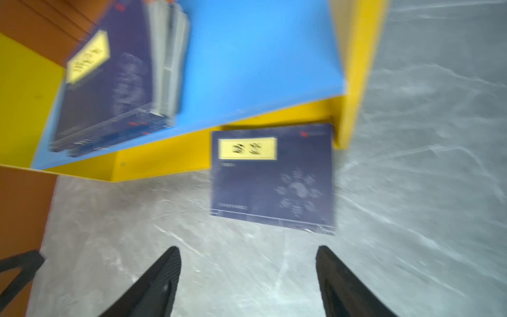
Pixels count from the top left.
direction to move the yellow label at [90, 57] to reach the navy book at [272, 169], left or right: right
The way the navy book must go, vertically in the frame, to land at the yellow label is up.
